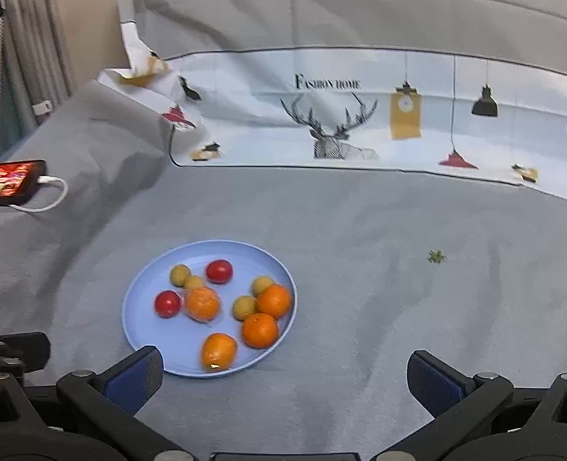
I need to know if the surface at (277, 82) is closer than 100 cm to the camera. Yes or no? yes
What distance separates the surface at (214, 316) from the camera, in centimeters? 40.1 cm
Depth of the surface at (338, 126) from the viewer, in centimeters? 72.6 cm
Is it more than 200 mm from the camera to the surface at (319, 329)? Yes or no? yes
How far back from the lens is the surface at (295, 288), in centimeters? 41.7 cm
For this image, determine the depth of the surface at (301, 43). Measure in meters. 0.664 m
